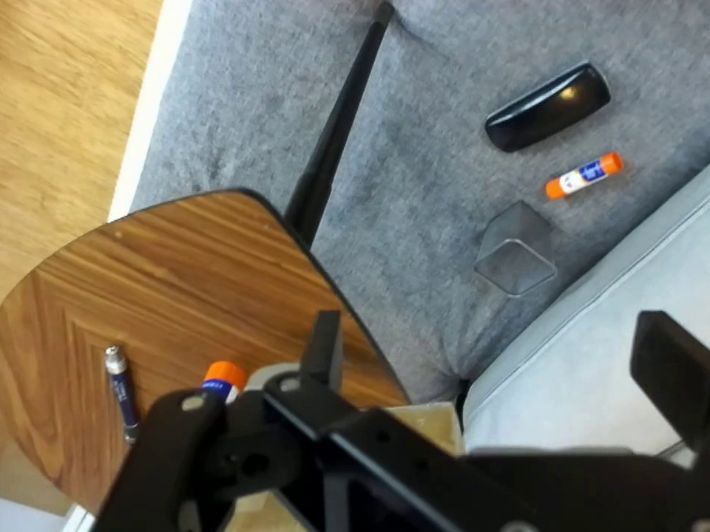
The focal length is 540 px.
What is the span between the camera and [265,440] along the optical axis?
0.113 metres

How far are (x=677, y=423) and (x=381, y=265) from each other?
769 millimetres

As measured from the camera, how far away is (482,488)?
75mm

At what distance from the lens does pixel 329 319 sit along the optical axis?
0.149 metres

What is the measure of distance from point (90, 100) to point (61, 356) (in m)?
1.085

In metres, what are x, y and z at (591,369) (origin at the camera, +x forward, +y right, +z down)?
(0.734, 0.328, 0.145)

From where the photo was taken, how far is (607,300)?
705 millimetres

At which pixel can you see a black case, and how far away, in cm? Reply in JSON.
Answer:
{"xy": [548, 107], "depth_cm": 66.7}

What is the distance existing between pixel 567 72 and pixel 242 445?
0.669 metres

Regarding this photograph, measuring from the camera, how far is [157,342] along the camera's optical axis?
1.330 feet

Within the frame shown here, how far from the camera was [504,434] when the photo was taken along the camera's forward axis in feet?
2.750

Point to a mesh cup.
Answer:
(516,252)

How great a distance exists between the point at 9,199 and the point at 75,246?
4.730 feet

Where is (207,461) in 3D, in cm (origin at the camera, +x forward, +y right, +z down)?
(10.0, -2.7, 3.6)

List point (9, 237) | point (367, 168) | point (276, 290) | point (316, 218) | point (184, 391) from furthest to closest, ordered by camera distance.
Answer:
point (9, 237)
point (367, 168)
point (316, 218)
point (276, 290)
point (184, 391)

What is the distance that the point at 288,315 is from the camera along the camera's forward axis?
14.41 inches

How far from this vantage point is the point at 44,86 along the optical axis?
4.344ft

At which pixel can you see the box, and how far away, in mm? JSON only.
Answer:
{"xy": [434, 423], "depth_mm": 375}

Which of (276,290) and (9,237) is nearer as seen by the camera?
(276,290)

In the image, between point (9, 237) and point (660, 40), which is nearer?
point (660, 40)
